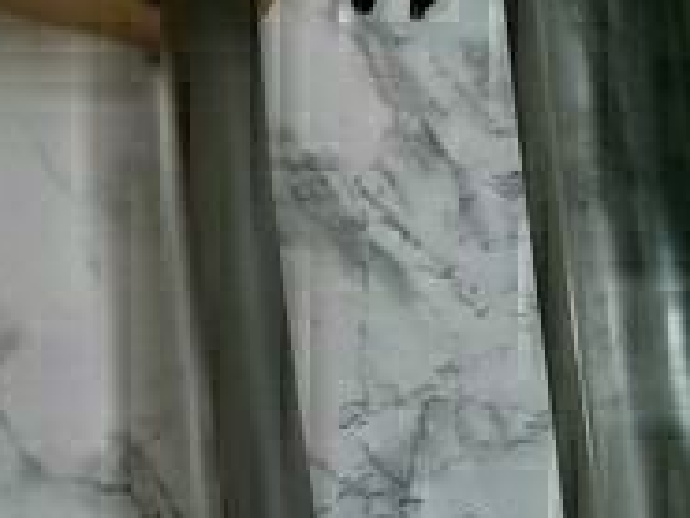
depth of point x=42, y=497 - 20cm.
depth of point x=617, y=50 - 35cm.
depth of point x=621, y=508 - 33cm.
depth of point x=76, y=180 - 21cm.
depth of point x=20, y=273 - 20cm.
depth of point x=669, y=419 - 33cm.
